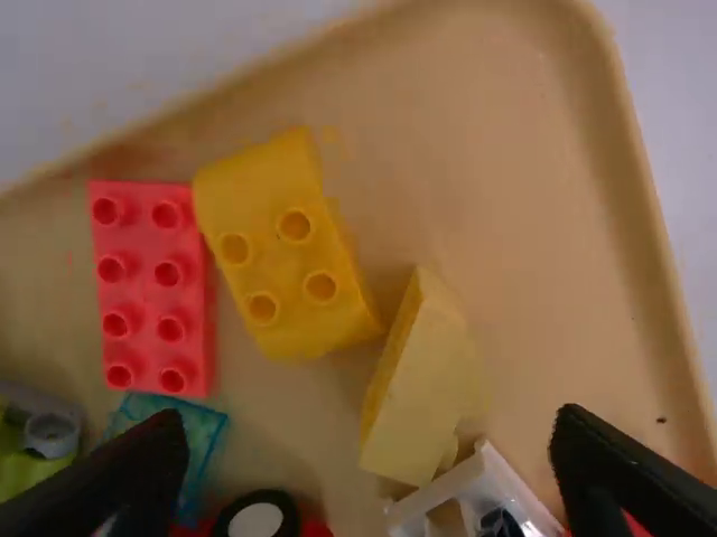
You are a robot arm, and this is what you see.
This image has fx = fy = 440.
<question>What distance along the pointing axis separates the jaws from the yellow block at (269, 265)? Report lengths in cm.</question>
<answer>The approach-axis offset between the TCP and the yellow block at (269, 265) is 3.3cm.</answer>
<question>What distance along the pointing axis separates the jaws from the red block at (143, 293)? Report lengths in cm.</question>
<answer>The approach-axis offset between the TCP and the red block at (143, 293) is 3.9cm.</answer>
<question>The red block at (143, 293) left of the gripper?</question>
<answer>Yes</answer>
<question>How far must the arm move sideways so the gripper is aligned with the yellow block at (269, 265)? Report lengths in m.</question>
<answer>Compared with the fingertips, the yellow block at (269, 265) sits off to the side by 0.026m left.</answer>
